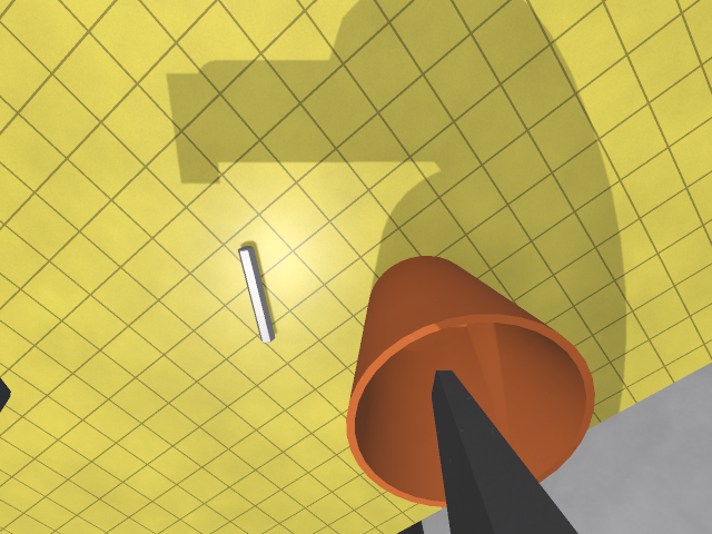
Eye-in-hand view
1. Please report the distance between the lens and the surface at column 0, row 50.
0.158m.
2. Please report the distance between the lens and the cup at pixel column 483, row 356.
0.192m.
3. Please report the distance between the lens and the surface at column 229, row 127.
0.173m.
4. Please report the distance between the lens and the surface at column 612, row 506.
0.513m.
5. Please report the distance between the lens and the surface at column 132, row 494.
0.260m.
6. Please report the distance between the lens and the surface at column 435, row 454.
0.163m.
